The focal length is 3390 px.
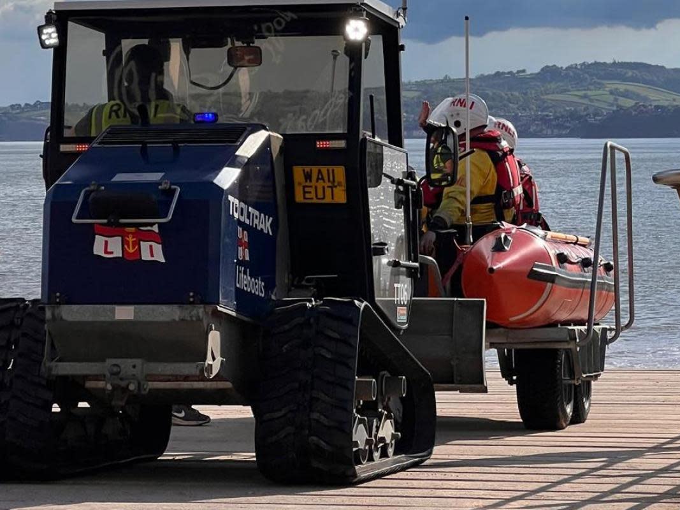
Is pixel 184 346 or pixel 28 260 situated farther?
pixel 28 260

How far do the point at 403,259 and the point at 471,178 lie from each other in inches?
167

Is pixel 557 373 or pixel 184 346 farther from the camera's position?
pixel 557 373

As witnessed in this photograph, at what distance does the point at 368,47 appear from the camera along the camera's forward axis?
15.7 m

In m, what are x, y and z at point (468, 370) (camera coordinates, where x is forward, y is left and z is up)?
(17.50, -0.67, -0.60)

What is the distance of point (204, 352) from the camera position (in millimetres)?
13703

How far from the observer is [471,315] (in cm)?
1754

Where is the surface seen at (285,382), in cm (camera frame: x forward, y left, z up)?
(1406, 23, -53)

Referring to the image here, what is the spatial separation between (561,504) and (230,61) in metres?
3.05

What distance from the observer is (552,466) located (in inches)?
634

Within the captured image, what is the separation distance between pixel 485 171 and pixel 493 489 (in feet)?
22.4

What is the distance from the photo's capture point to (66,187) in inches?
550

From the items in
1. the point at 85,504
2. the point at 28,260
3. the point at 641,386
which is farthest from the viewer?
the point at 28,260

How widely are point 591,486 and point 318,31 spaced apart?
2.47 metres

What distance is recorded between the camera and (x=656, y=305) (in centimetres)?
5079

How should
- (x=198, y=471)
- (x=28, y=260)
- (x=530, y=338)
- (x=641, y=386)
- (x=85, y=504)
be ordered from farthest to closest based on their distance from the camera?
(x=28, y=260) > (x=641, y=386) > (x=530, y=338) > (x=198, y=471) > (x=85, y=504)

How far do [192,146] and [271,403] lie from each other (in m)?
1.21

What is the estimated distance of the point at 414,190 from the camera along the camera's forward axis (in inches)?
673

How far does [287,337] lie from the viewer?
1415 centimetres

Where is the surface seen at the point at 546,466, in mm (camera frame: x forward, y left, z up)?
(16127, -983, -1006)

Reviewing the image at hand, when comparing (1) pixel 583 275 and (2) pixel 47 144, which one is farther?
(1) pixel 583 275

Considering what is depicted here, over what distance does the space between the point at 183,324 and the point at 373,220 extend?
2.03 metres

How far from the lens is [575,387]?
68.3 feet
